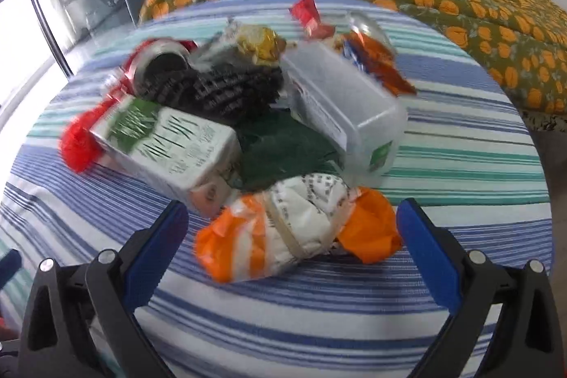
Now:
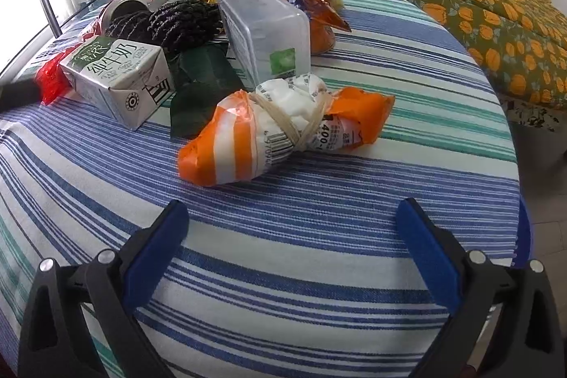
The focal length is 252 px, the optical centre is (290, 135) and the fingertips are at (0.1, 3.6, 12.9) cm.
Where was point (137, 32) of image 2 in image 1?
[184, 98]
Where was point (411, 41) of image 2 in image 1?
[456, 87]
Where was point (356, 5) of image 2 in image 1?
[397, 45]
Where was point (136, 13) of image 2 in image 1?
[178, 73]
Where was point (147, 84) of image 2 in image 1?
[220, 170]
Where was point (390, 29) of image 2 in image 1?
[435, 74]
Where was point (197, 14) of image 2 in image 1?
[261, 84]
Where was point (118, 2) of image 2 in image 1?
[150, 54]
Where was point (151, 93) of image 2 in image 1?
[225, 177]
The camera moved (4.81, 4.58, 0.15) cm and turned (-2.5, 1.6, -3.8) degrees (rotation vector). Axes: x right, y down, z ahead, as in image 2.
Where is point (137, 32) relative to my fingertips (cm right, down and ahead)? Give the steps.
Match in image 1: (184, 98)
Lens distortion: too large to triangulate
Estimated depth ≈ 17.1 cm
Right of the camera ≈ -12.9 cm
Down from the camera ≈ -8.7 cm
Offset = (right, down, depth) - fingertips = (-12.9, -8.7, 17.1) - (0.1, 3.6, 12.9) = (-13.0, -12.3, 4.2) cm
Between the fingers? no
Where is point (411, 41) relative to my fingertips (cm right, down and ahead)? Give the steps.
Match in image 1: (456, 87)
Lens distortion: too large to triangulate
Estimated depth ≈ 21.7 cm
Right of the camera ≈ 12.0 cm
Down from the camera ≈ -9.3 cm
Offset = (right, down, depth) - fingertips = (12.0, -9.3, 21.7) - (0.1, 3.6, 12.9) = (11.9, -12.9, 8.8) cm
Between the fingers? no
